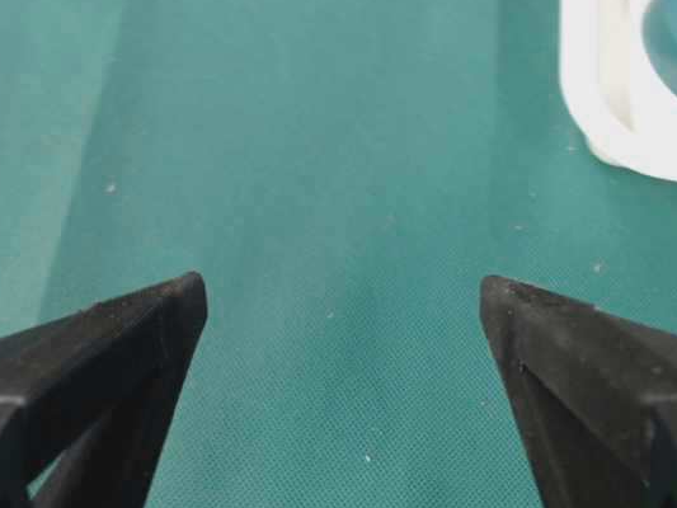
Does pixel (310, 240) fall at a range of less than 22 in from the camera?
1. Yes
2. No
1
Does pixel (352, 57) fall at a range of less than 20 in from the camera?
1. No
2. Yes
2
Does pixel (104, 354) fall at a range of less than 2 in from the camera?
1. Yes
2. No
2
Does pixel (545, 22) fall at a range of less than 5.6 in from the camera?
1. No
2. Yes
1
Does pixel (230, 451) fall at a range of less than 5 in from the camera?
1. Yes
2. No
2
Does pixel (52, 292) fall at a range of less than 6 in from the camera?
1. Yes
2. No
2
